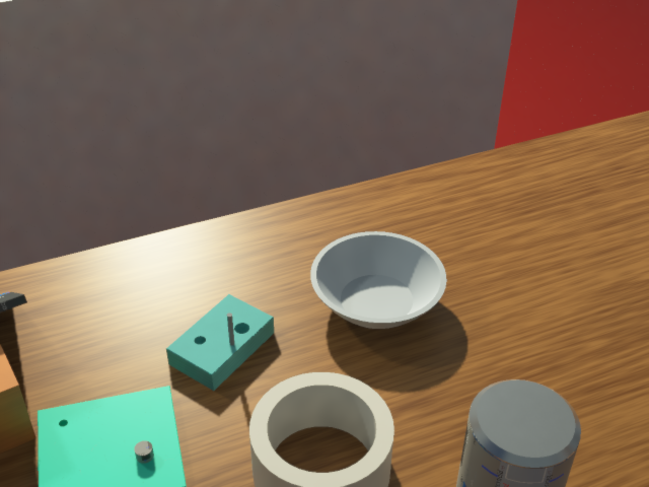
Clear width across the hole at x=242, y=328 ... 13 millimetres
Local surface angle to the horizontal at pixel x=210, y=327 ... 0 degrees
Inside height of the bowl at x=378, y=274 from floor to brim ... 29 millimetres
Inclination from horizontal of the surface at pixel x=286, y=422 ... 90 degrees
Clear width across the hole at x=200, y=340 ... 9 millimetres
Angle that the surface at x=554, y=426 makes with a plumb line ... 90 degrees
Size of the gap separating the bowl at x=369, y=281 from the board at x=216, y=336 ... 41 millimetres
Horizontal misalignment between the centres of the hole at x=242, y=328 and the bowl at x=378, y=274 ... 125 millimetres
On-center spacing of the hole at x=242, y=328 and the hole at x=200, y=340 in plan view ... 36 millimetres
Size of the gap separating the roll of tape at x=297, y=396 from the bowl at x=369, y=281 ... 73 millimetres
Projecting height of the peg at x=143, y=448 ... 9 millimetres
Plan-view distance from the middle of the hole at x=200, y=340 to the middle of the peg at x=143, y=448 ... 110 millimetres
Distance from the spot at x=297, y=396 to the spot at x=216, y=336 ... 107 millimetres
